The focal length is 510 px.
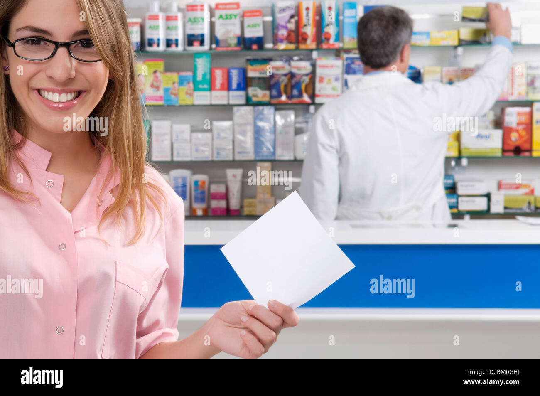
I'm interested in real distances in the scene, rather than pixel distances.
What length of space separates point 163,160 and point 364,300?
1.89 meters

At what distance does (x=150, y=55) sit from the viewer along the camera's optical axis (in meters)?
3.46

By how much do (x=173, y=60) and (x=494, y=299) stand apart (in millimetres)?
2549

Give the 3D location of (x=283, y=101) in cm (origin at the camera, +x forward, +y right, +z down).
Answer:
(335, 9, -63)

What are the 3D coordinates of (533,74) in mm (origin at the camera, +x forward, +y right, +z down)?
(3256, 1686, -789)

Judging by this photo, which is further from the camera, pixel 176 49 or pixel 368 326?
pixel 176 49

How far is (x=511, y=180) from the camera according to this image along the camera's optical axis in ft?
11.3

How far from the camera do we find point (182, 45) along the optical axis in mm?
3395

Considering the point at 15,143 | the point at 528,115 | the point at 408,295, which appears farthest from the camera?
the point at 528,115

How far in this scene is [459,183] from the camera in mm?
3348

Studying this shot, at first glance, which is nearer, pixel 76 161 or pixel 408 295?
pixel 76 161

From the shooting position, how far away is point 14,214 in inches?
37.1

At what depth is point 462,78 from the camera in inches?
128

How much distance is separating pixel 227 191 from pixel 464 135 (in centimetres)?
161

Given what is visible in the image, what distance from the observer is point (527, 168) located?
11.4 feet

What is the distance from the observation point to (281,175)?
11.7 feet

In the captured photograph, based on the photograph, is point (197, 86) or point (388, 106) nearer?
point (388, 106)

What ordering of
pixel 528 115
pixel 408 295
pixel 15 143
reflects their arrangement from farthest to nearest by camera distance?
1. pixel 528 115
2. pixel 408 295
3. pixel 15 143

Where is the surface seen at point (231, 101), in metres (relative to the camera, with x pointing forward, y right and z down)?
(3.40, -0.25, -0.65)

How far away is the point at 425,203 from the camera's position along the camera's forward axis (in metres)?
2.35

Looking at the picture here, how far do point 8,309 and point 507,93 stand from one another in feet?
10.5

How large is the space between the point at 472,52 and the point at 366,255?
2.08m

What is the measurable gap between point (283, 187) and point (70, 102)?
270 cm
